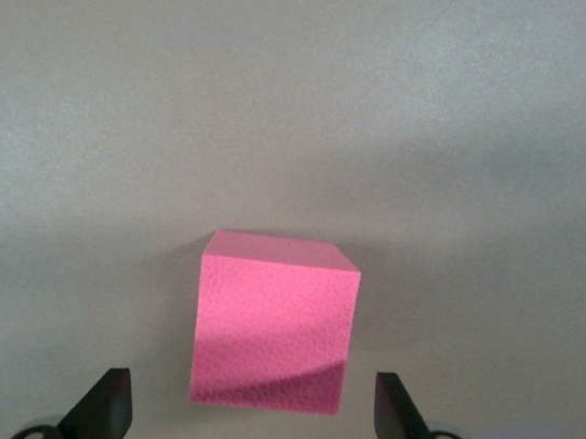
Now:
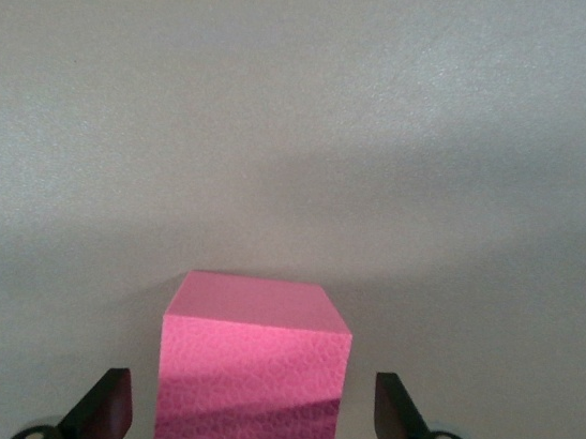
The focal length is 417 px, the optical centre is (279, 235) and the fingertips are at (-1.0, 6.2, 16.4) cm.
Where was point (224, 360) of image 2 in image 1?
[252, 294]
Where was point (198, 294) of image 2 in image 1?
[228, 245]
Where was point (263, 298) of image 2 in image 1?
[282, 249]
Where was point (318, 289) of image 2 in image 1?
[331, 246]
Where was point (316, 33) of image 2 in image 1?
[328, 18]
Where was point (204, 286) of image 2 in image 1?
[231, 240]
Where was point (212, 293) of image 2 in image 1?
[239, 245]
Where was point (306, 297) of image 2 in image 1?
[321, 250]
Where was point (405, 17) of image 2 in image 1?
[408, 2]
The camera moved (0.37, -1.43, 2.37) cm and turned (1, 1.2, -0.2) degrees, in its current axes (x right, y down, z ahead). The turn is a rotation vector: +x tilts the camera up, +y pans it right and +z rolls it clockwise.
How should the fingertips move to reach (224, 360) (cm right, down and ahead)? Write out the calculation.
Same point in image 1: (252, 294)
Lens distortion: small
Corrected for the turn = (252, 294) rotated by (-1, -1.2, 0.2) degrees = (243, 301)
Parallax in y = 301 - 360 = -59 px
Pixels from centre = 301 - 235 = 66 px
Depth = (focal length * move down - pixels from centre * move ahead) / parallax = (417 * (-1.43) - 66 * 2.37) / (-59) = (-596.31 - 156.42) / (-59) = -752.73 / (-59) = 12.8 cm
Right of the camera = (x - centre x) * depth / focal length = (224 - 279) * 12.8 / 417 = -1.7 cm
Down from the camera = (y - centre y) * depth / focal length = (360 - 235) * 12.8 / 417 = 3.8 cm
Offset = (right, down, depth) - fingertips = (-1.7, 3.8, 12.8) - (-1.0, 6.2, 16.4) = (-0.7, -2.4, -3.6) cm
Between the fingers? no
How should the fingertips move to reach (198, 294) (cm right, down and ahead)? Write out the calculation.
Same point in image 1: (228, 245)
Lens distortion: small
Corrected for the turn = (228, 245) rotated by (-1, -1.2, 0.2) degrees = (219, 252)
Parallax in y = 252 - 294 = -42 px
Pixels from centre = 252 - 235 = 17 px
Depth = (focal length * move down - pixels from centre * move ahead) / parallax = (417 * (-1.43) - 17 * 2.37) / (-42) = (-596.31 - 40.29) / (-42) = -636.6 / (-42) = 15.2 cm
Right of the camera = (x - centre x) * depth / focal length = (198 - 279) * 15.2 / 417 = -3.0 cm
Down from the camera = (y - centre y) * depth / focal length = (294 - 235) * 15.2 / 417 = 2.2 cm
Offset = (right, down, depth) - fingertips = (-3.0, 2.2, 15.2) - (-1.0, 6.2, 16.4) = (-2.0, -4.0, -1.2) cm
Between the fingers? no
